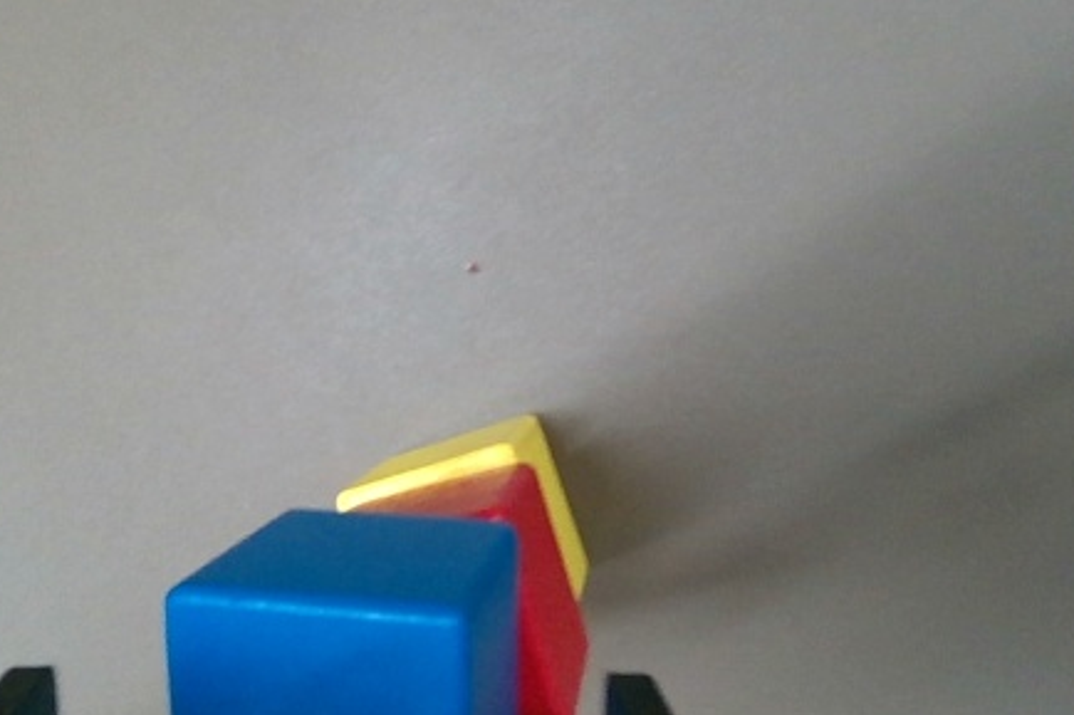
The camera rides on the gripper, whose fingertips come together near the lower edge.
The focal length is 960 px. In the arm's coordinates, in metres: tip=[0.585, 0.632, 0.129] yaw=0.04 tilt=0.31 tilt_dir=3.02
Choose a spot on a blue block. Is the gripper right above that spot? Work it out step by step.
Blue block: at (340, 646)
Where the gripper would land: (341, 701)
Offset right in the image ≈ 0.007 m
Offset up in the image ≈ 0.017 m
Image right, in the arm's axes = (cos(yaw), sin(yaw)) = (cos(0.04), sin(0.04)) = (0.999, 0.040)
Image up, in the arm's axes = (-sin(yaw), cos(yaw)) = (-0.040, 0.999)
Move = offset right × image right + offset up × image up = 0.007 × (0.999, 0.040) + 0.017 × (-0.040, 0.999) = (0.006, 0.017) m
Target = tip + move = (0.585, 0.632) + (0.006, 0.017) = (0.591, 0.649) m
Length of the move = √(0.006² + 0.017²) = 0.018 m
Lined up (within 0.02 m)? 0.018 < 0.02, so yes
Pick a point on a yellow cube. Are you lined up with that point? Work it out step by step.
Yellow cube: at (515, 441)
Where the gripper would land: (341, 701)
Offset right in the image ≈ 0.013 m
Offset up in the image ≈ 0.030 m
Image right, in the arm's axes = (cos(yaw), sin(yaw)) = (cos(0.04), sin(0.04)) = (0.999, 0.040)
Image up, in the arm's axes = (-sin(yaw), cos(yaw)) = (-0.040, 0.999)
Move = offset right × image right + offset up × image up = 0.013 × (0.999, 0.040) + 0.030 × (-0.040, 0.999) = (0.012, 0.030) m
Target = tip + move = (0.585, 0.632) + (0.012, 0.030) = (0.597, 0.662) m
Length of the move = √(0.012² + 0.030²) = 0.032 m
Lined up (within 0.02 m)? 0.032 ≥ 0.02, so no
